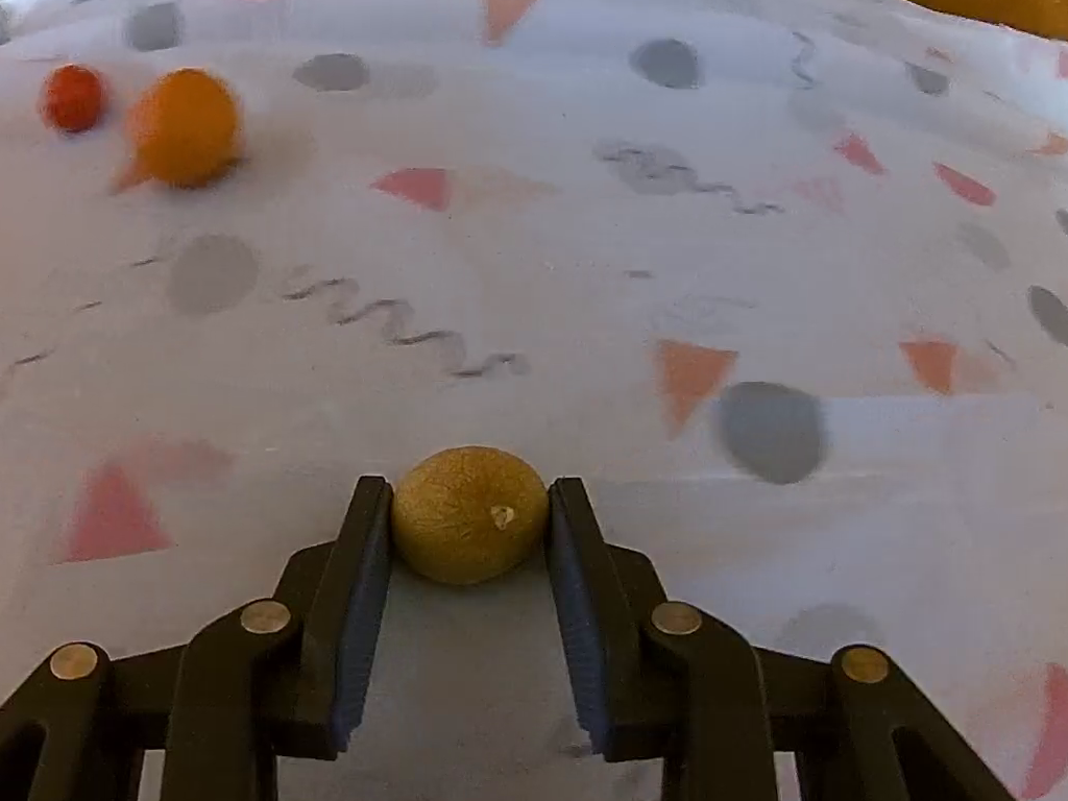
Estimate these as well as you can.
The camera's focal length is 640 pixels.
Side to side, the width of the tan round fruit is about 28 millimetres.
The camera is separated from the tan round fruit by 107 millimetres.
